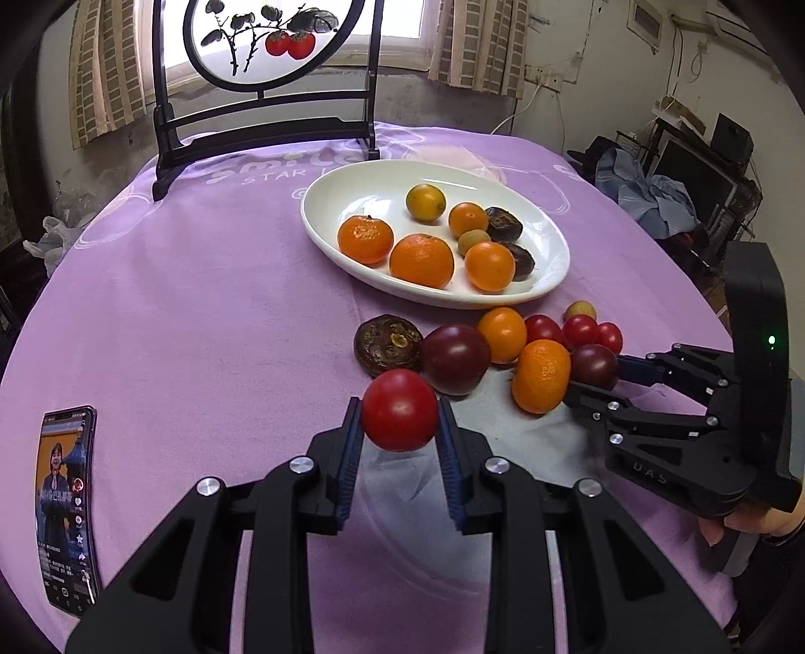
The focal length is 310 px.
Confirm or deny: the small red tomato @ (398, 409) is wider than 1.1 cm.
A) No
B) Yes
B)
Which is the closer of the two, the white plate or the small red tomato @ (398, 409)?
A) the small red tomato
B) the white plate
A)
